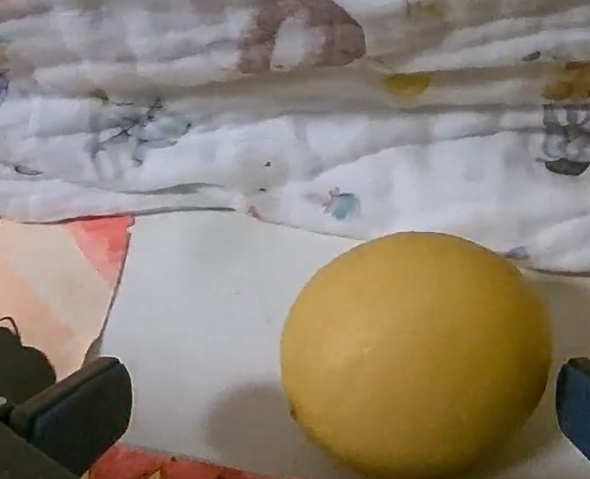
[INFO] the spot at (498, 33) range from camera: 15.9 cm
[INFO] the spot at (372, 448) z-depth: 13.1 cm
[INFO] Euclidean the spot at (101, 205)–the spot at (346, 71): 10.0 cm
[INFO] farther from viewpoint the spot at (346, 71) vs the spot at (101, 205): The spot at (101, 205)
